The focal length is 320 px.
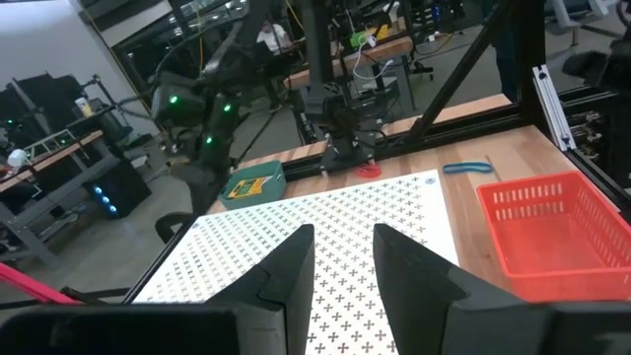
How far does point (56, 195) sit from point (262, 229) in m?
3.636

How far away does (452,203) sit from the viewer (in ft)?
1.607

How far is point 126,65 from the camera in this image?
457.9 cm

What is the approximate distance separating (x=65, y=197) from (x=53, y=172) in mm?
285

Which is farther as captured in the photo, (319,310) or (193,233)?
(193,233)

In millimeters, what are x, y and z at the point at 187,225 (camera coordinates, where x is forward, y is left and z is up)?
(720, 293, -101)

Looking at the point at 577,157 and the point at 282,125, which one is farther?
the point at 282,125

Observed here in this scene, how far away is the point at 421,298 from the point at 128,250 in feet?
9.958

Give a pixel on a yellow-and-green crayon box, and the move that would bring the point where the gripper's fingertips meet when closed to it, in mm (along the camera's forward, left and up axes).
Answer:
(251,184), offset (615, 159, 9)

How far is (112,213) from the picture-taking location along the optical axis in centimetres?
326.4

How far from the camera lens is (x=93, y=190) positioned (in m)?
3.150

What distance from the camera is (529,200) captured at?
0.397m

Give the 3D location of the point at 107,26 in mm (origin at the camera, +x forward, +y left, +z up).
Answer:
(4353, 2890, 2131)

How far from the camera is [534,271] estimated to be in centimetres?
34.3

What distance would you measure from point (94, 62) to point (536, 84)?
204.98 inches

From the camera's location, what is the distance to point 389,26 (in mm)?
1884

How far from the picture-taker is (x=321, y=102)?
633mm

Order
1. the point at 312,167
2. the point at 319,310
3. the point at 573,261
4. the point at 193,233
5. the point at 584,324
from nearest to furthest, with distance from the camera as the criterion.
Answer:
1. the point at 584,324
2. the point at 319,310
3. the point at 573,261
4. the point at 193,233
5. the point at 312,167
